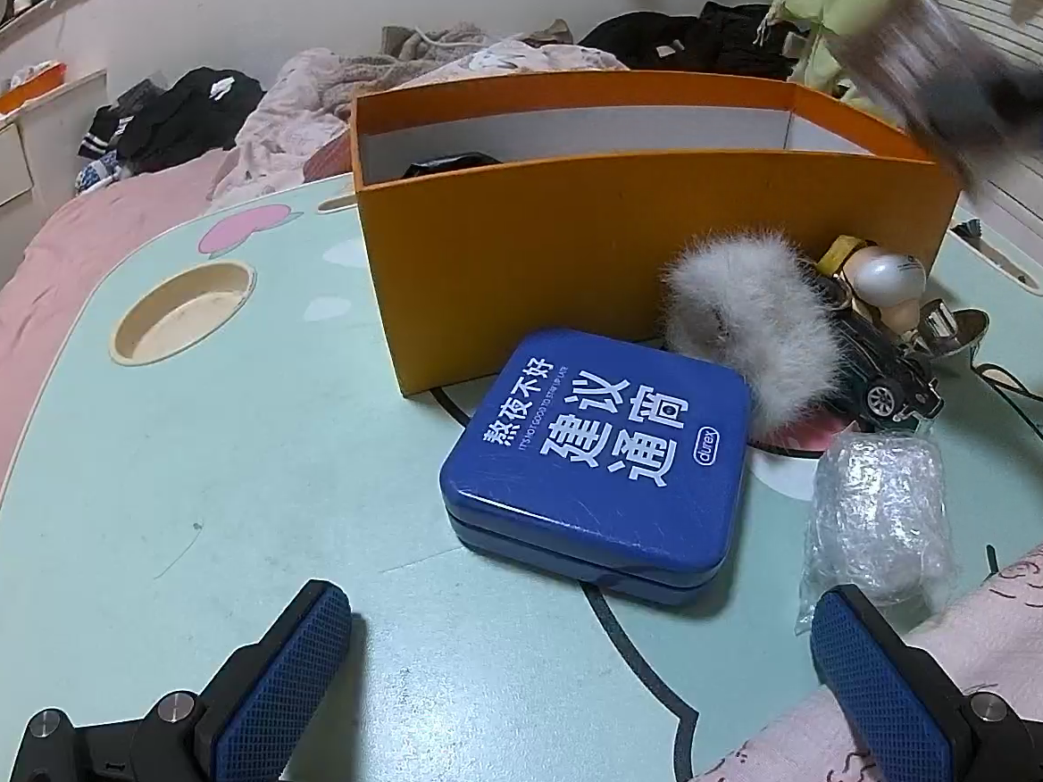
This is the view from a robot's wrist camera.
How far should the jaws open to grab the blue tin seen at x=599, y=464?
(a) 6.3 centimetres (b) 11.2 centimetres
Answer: (a) 6.3 centimetres
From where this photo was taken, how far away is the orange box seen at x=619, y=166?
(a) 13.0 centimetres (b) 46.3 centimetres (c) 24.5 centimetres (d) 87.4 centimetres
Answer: (a) 13.0 centimetres
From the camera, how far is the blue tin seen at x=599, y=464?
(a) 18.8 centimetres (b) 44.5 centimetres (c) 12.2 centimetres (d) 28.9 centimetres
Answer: (c) 12.2 centimetres
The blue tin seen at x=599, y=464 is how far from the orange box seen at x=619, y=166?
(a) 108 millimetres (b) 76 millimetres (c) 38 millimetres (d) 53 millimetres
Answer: (b) 76 millimetres
